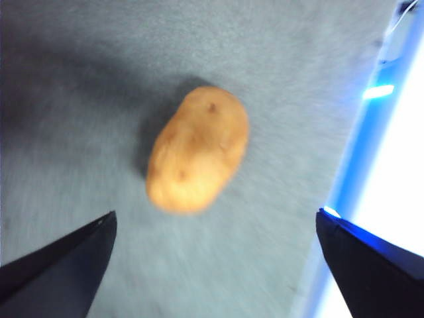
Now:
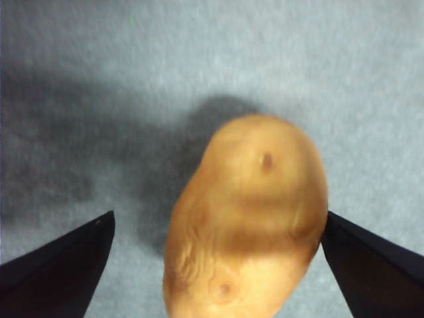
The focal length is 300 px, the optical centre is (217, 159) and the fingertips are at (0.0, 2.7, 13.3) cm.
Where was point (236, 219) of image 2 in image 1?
[191, 136]
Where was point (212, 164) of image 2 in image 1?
[183, 106]
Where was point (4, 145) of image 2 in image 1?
[54, 91]
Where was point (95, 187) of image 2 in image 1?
[108, 124]
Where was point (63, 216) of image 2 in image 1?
[84, 141]
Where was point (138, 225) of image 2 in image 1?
[133, 153]
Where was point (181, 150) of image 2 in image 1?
[165, 107]
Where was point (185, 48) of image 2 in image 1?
[175, 45]
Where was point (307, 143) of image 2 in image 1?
[236, 102]
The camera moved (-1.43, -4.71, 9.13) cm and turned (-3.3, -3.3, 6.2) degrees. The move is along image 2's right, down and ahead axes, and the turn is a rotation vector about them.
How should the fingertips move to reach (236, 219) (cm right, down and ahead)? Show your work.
In image 1: (191, 136)
Lens distortion: small
Without the rotation = (191, 136) rotated by (3.3, 3.3, -6.2) degrees = (205, 121)
Disparity in y = 121 - 219 = -98 px
Pixels from centre = 121 - 159 = -38 px
Depth = (focal length · move down - pixels from centre · move ahead) / disparity = (300 · (-4.71) - (-38) · 9.13) / (-98) = (-1413 - (-346.94)) / (-98) = -1066.06 / (-98) = 10.9 cm
Right of the camera = (x - centre x) · depth / focal length = (236 - 217) · 10.9 / 300 = 0.7 cm
Down from the camera = (y - centre y) · depth / focal length = (219 - 159) · 10.9 / 300 = 2.2 cm
Offset = (right, down, depth) - fingertips = (0.7, 2.2, 10.9) - (0.0, 2.7, 13.3) = (0.7, -0.5, -2.4) cm
Between the fingers? maybe
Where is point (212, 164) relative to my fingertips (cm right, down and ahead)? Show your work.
In image 1: (183, 106)
Lens distortion: small
Without the rotation = (183, 106) rotated by (3.3, 3.3, -6.2) degrees = (194, 91)
Disparity in y = 91 - 164 = -73 px
Pixels from centre = 91 - 159 = -68 px
Depth = (focal length · move down - pixels from centre · move ahead) / disparity = (300 · (-4.71) - (-68) · 9.13) / (-73) = (-1413 - (-620.84)) / (-73) = -792.16 / (-73) = 10.9 cm
Right of the camera = (x - centre x) · depth / focal length = (212 - 217) · 10.9 / 300 = -0.2 cm
Down from the camera = (y - centre y) · depth / focal length = (164 - 159) · 10.9 / 300 = 0.2 cm
Offset = (right, down, depth) - fingertips = (-0.2, 0.2, 10.9) - (0.0, 2.7, 13.3) = (-0.2, -2.5, -2.4) cm
Between the fingers? no
